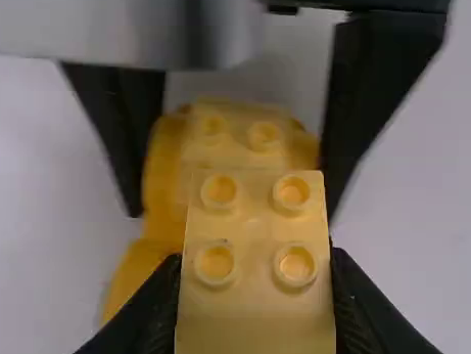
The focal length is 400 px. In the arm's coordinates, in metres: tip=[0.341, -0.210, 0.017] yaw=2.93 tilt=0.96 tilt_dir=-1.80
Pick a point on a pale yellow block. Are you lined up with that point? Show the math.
Pale yellow block: at (254, 323)
Going straight down, the gripper lands at: (256, 272)
Error right in the image: about 0.000 m
Error up in the image: about -0.012 m
Image right, in the arm's axes = (cos(yaw), sin(yaw)) = (cos(2.93), sin(2.93)) = (-0.978, 0.210)
Image up, in the arm's axes = (-sin(yaw), cos(yaw)) = (-0.210, -0.978)
Move = error right * image right + error up * image up = 0.000 * (-0.978, 0.210) + (-0.012) * (-0.210, -0.978) = (0.003, 0.012) m
Target = tip + move = (0.341, -0.210) + (0.003, 0.012) = (0.344, -0.198) m
Length of the move = sqrt(0.003^2 + 0.012^2) = 0.012 m
Lined up (within 0.02 m)? 0.012 < 0.02, so yes
